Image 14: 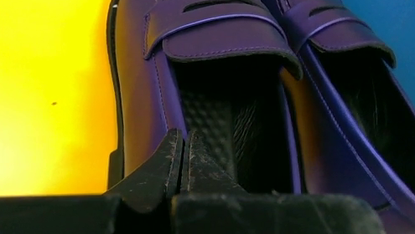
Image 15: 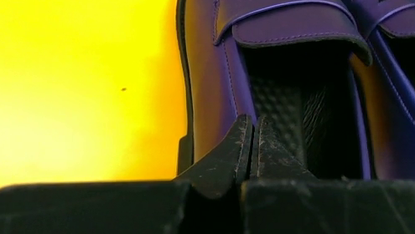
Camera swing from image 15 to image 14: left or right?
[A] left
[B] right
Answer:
[B]
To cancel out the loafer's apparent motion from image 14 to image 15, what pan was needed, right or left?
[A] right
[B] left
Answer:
[A]
